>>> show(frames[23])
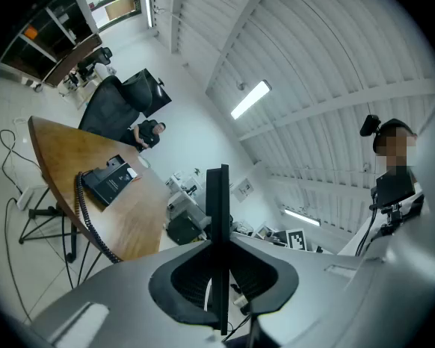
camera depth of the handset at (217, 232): 0.10 meters
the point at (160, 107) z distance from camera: 2.16 meters
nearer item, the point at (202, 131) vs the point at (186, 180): the point at (186, 180)
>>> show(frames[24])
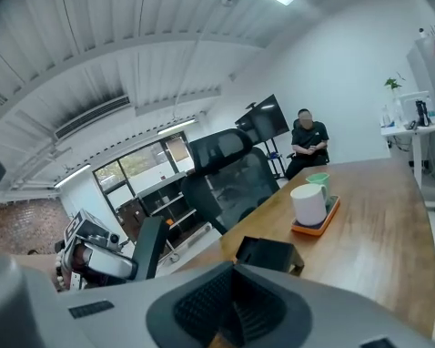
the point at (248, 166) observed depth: 0.71 meters
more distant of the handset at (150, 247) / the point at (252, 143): the point at (252, 143)
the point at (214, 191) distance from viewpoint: 0.61 meters
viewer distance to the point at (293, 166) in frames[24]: 1.85 meters
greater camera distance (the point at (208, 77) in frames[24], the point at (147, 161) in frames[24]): the point at (147, 161) in frames[24]
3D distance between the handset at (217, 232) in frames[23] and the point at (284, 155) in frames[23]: 2.76 meters
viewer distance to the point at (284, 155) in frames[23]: 2.34 meters
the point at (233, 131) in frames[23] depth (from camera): 3.07 meters
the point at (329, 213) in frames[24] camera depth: 0.30 meters
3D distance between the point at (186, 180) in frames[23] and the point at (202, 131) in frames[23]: 1.50 meters
